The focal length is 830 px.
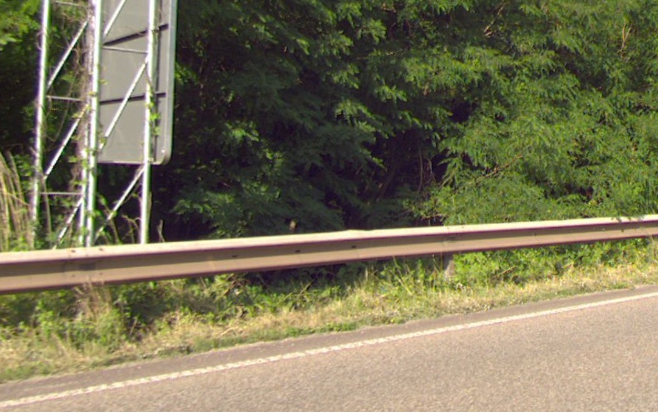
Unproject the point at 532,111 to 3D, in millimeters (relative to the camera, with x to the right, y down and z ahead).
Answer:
(3877, -1730, 15303)

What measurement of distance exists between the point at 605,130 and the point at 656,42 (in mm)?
2020

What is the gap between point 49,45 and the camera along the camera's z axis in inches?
418

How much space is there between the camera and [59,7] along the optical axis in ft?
31.9

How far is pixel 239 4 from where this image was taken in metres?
11.7

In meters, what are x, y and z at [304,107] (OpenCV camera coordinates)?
(-0.37, -1.53, 13.34)

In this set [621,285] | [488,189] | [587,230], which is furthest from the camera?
[488,189]

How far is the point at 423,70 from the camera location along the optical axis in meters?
14.0

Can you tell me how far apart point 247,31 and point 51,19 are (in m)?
3.30

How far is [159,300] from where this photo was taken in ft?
41.1

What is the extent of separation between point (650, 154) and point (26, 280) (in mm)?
12359

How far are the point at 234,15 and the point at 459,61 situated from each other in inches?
176

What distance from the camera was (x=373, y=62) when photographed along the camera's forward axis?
47.3 ft

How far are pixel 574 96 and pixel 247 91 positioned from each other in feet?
23.4

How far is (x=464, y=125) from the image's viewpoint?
15738mm

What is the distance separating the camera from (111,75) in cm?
937

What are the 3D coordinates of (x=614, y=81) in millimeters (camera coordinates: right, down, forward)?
(5810, -2419, 16201)

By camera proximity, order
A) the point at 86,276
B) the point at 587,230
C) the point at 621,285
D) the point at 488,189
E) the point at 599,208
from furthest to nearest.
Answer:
the point at 488,189 → the point at 599,208 → the point at 587,230 → the point at 621,285 → the point at 86,276

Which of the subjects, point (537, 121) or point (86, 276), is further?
point (537, 121)

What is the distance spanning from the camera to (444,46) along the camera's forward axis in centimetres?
1470

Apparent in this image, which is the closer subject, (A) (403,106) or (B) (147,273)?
(B) (147,273)

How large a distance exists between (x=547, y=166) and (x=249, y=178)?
568 cm
